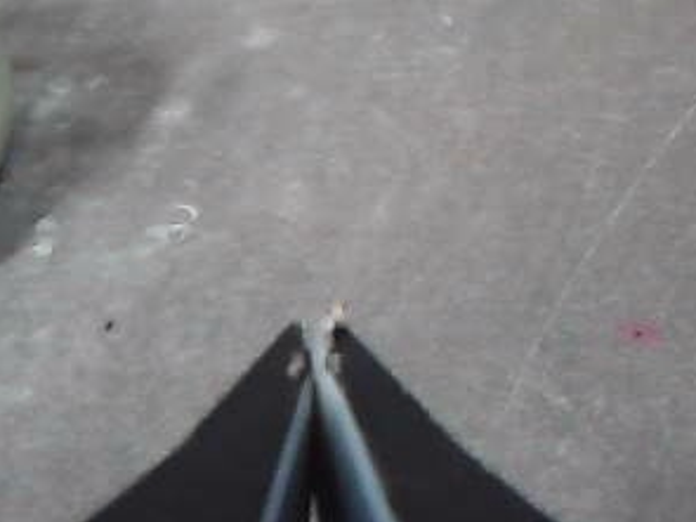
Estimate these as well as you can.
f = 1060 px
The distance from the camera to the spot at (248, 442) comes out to 9.8 cm.
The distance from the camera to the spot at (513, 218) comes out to 34.5 cm.
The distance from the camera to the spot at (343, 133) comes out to 40.1 cm.
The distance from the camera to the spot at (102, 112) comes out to 44.7 cm.
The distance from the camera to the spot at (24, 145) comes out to 43.4 cm.
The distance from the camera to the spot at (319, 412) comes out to 11.2 cm.
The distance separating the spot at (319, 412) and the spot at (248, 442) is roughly 1.6 cm.
